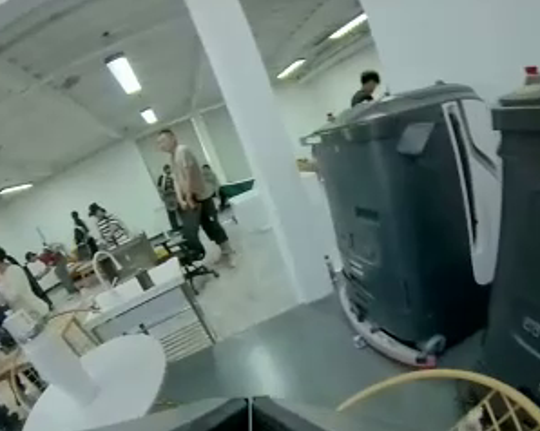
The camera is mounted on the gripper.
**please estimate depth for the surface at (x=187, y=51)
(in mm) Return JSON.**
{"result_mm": 3460}

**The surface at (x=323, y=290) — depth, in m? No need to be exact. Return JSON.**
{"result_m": 1.74}

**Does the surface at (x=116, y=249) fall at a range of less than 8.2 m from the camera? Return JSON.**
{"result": true}

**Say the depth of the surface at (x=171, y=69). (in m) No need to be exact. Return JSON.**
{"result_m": 3.79}

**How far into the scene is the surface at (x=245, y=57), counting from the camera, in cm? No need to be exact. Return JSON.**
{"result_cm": 137}

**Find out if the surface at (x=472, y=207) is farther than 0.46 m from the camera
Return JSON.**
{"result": true}

